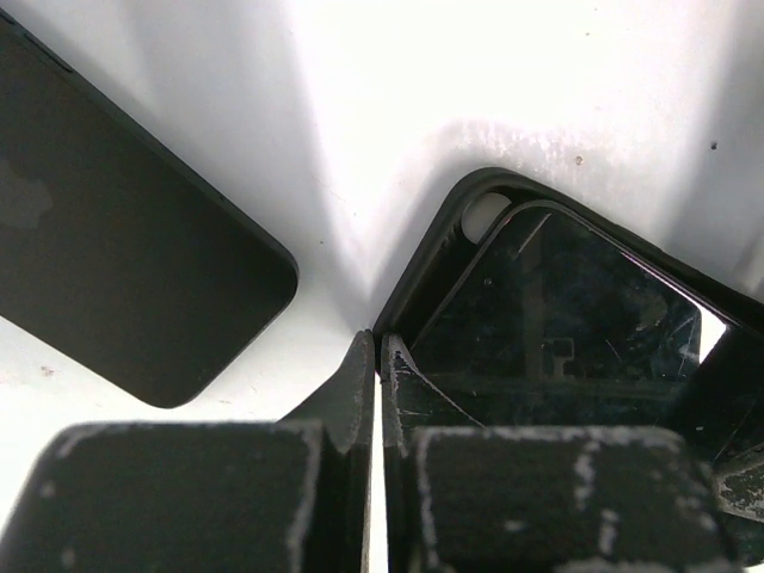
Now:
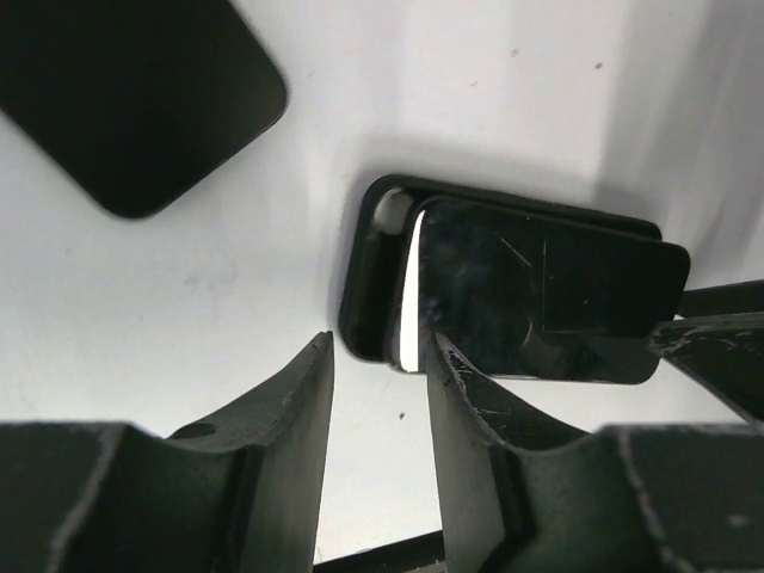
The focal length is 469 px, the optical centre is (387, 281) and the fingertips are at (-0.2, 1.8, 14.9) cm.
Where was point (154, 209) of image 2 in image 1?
[196, 394]
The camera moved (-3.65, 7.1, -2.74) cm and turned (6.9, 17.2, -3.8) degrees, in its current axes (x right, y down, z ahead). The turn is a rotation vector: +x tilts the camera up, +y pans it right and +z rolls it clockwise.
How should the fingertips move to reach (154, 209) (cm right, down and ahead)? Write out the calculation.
Match in image 1: (196, 394)
Lens distortion: small
Corrected for the turn = (196, 394) rotated by (-6.9, -17.2, 3.8) degrees = (-23, 465)
Shift in y = 465 - 209 = 256 px
Pixels from centre = 465 - 281 = 184 px
Depth = (focal length * move down - pixels from centre * move ahead) / shift = (469 * 7.1 - 184 * (-2.74)) / 256 = (3329.9 - (-504.16)) / 256 = 3834.06 / 256 = 15.0 cm
Right of the camera = (x - centre x) * depth / focal length = (154 - 387) * 15.0 / 469 = -7.5 cm
Down from the camera = (y - centre y) * depth / focal length = (209 - 281) * 15.0 / 469 = -2.3 cm
From the fingertips = (right, down, depth) - fingertips = (-7.5, -2.3, 15.0) - (-0.2, 1.8, 14.9) = (-7.3, -4.1, 0.1) cm
Would the fingertips close on that exact spot? no
